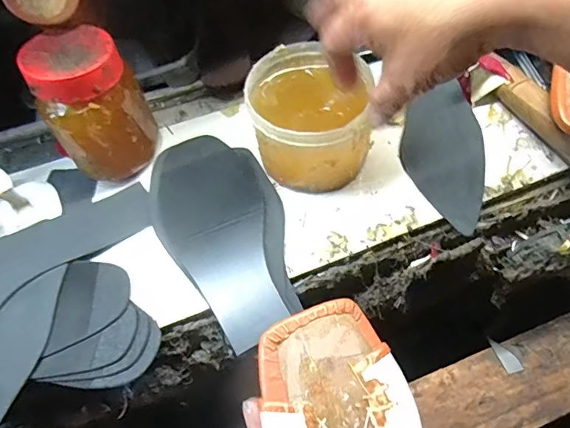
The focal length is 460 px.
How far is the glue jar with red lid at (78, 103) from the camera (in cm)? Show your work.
Opposite edges: (52, 31), (123, 181)
True size ≈ 13.8 cm
Size in the image = √((123 − 52)² + (181 − 31)²) = 166 px
Depth = focal length × true size / size in the image = 460 × 13.8 / 166 = 38.2 cm
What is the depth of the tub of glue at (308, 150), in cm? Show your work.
Opposite edges: (310, 41), (311, 193)
True size ≈ 13.1 cm
Size in the image = √((311 − 310)² + (193 − 41)²) = 152 px
Depth = focal length × true size / size in the image = 460 × 13.1 / 152 = 39.6 cm
